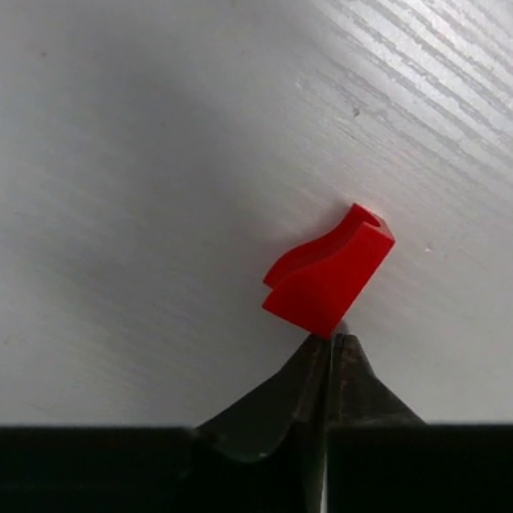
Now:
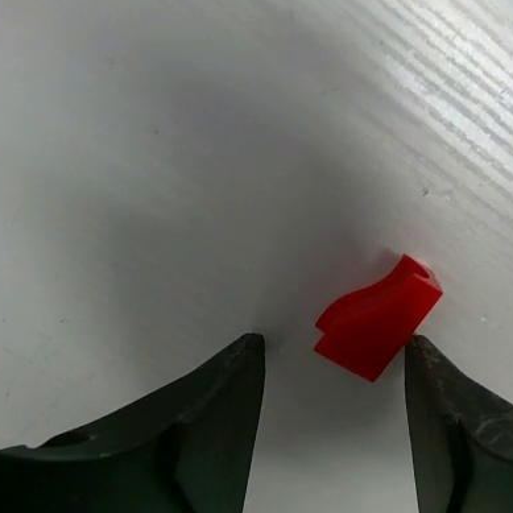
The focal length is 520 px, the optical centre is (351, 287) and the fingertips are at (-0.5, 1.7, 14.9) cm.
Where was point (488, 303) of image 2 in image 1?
[432, 233]
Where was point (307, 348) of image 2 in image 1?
[255, 303]
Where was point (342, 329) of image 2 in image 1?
[291, 284]
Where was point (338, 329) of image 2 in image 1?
[286, 284]
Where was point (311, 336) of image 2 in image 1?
[258, 290]
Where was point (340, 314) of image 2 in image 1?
[289, 269]
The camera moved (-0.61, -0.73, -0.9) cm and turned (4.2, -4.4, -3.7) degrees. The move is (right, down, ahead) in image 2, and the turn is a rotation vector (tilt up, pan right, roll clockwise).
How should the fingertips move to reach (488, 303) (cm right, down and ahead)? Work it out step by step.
In image 1: (432, 233)
Lens distortion: small
Corrected for the turn = (432, 233) rotated by (-4.2, 4.4, 3.7) degrees = (475, 277)
Disparity in y = 277 - 303 = -26 px
Pixels from centre = 277 - 287 = -10 px
Depth = (focal length * move down - pixels from centre * move ahead) / disparity = (520 * (-0.73) - (-10) * (-0.9)) / (-26) = (-379.6 - 9) / (-26) = -388.6 / (-26) = 14.9 cm
Right of the camera = (x - centre x) * depth / focal length = (488 - 351) * 14.9 / 520 = 3.9 cm
Down from the camera = (y - centre y) * depth / focal length = (303 - 287) * 14.9 / 520 = 0.5 cm
Offset = (right, down, depth) - fingertips = (3.9, 0.5, 14.9) - (-0.5, 1.7, 14.9) = (4.4, -1.2, 0.0) cm
Between the fingers? maybe
